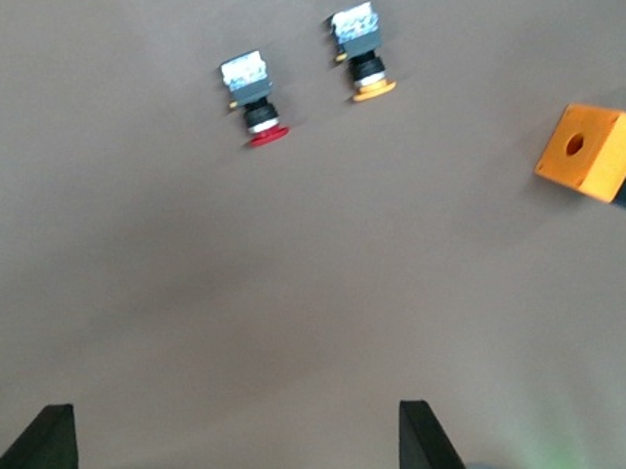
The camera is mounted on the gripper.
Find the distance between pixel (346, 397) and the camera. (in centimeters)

Its depth is about 61 centimeters.

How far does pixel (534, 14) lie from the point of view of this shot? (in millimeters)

About 500 millimeters.

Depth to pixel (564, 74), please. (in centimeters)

The camera is 52 centimeters from pixel (564, 74).

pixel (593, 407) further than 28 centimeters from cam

yes

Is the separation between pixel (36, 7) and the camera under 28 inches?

yes

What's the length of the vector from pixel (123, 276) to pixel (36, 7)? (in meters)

I get 0.25 meters.

